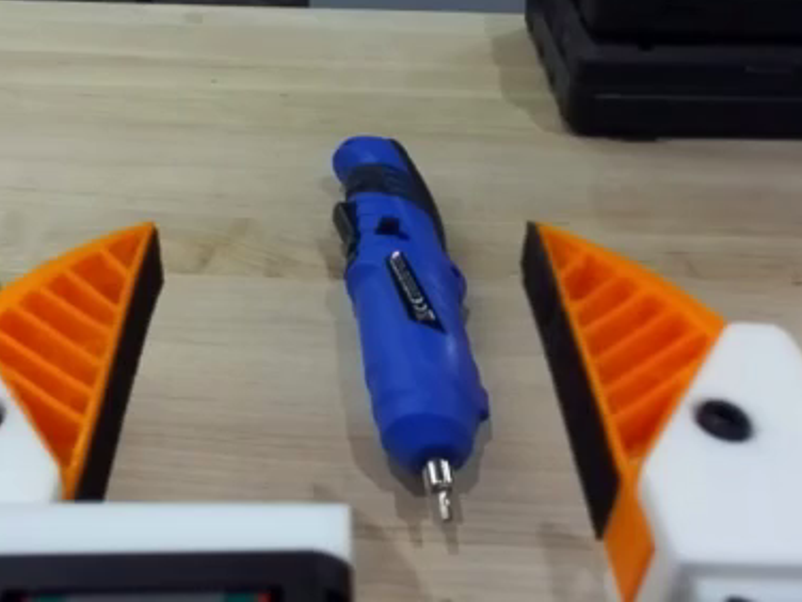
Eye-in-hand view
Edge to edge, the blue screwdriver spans 47 mm.
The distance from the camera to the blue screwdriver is 326 mm.
